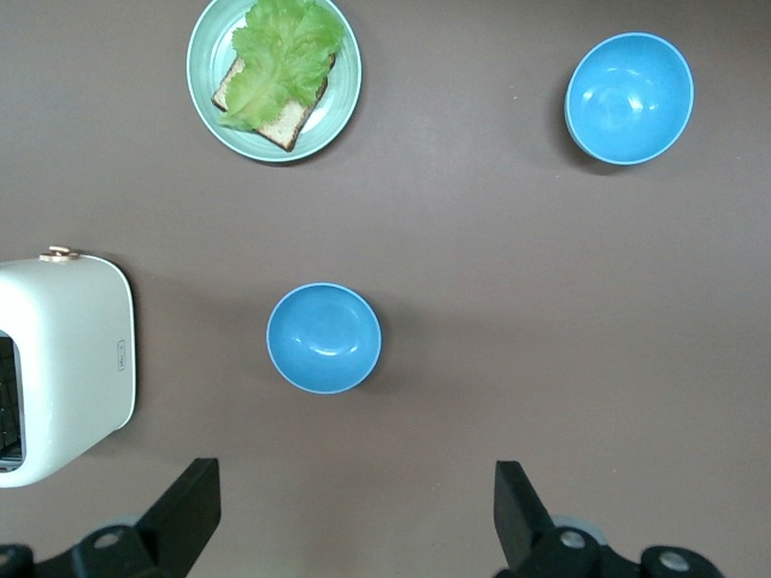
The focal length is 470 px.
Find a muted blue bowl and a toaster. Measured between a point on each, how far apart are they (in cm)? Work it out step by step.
Muted blue bowl: at (630, 89), depth ~ 52.6 cm
Toaster: at (68, 361), depth ~ 47.9 cm
Offset across the image ~ 67.8 cm
Depth offset = 52.6 - 47.9 = 4.7 cm
Distance = sqrt(offset across the image**2 + depth offset**2) = sqrt(67.8**2 + 4.7**2) = 68.0 cm
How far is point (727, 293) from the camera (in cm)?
57.1
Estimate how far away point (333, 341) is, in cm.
59.3
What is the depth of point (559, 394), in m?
0.60
